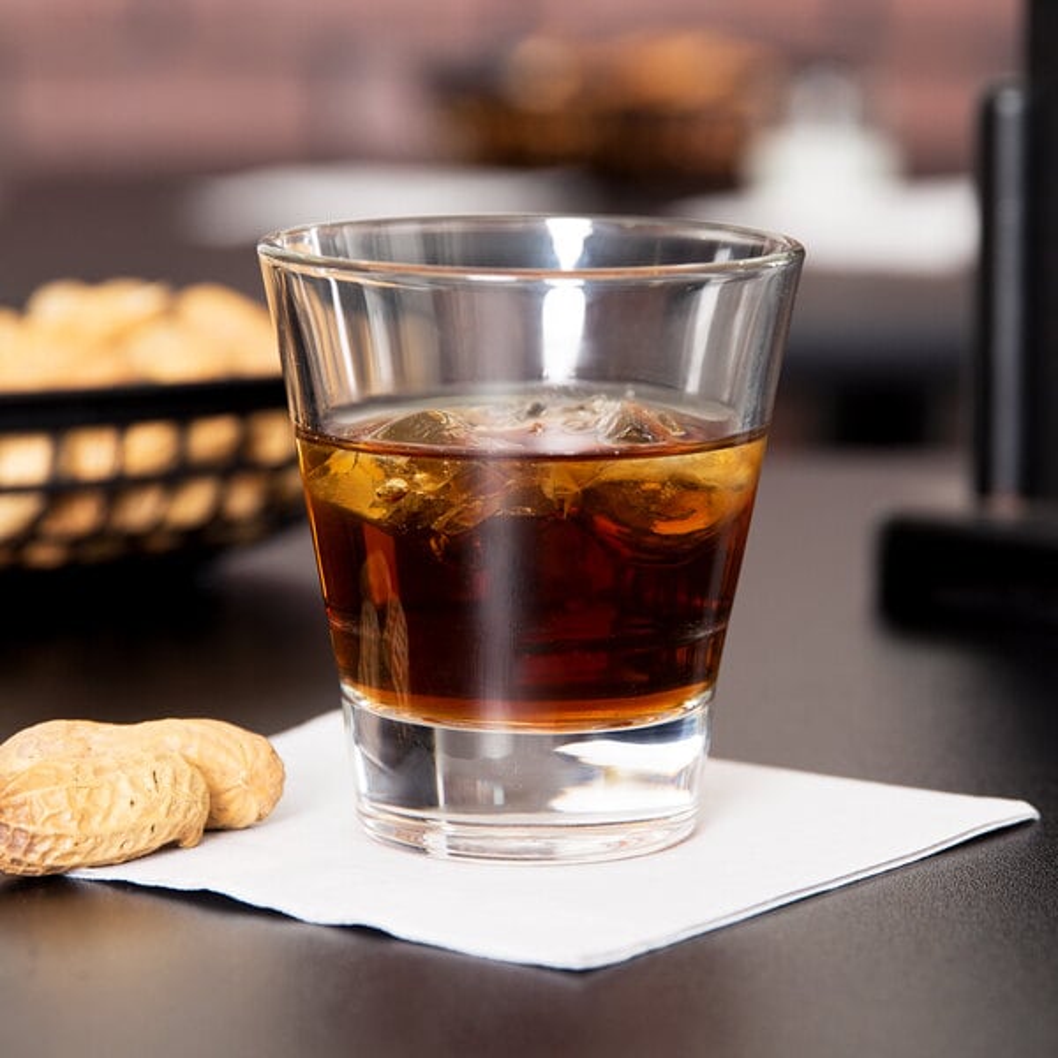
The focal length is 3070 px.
The estimated length of the clear drinking glass at 529,506 is eleven centimetres.
Along the camera's viewing axis, the amber liquid at 528,570 is fifty-one centimetres out.
Between the clear drinking glass at 529,506 and the glass base at 529,785, the distance is five centimetres.
The longest side of the white paper napkin at 570,901 is approximately sixteen centimetres.
